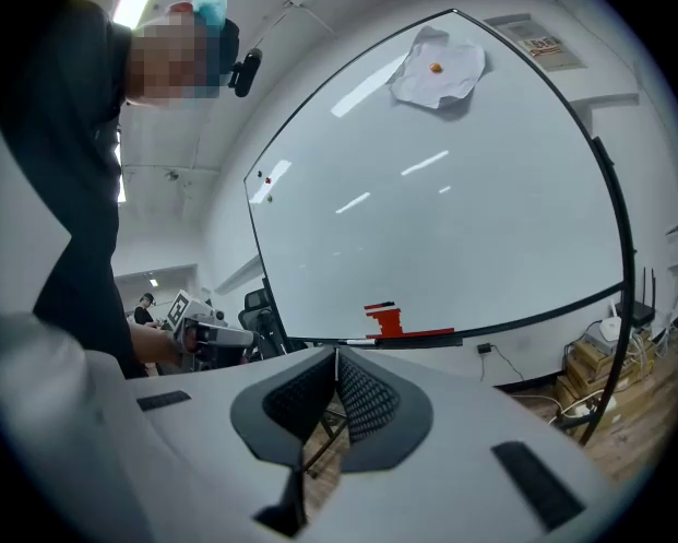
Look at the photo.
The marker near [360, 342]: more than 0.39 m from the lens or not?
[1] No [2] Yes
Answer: 2
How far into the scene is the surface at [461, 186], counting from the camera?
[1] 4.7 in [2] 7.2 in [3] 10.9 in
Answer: 3
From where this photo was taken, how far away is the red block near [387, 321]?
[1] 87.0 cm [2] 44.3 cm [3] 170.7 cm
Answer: 2
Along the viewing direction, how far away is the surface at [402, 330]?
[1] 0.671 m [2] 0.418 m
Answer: 2
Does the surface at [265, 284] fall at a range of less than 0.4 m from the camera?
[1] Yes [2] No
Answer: 2
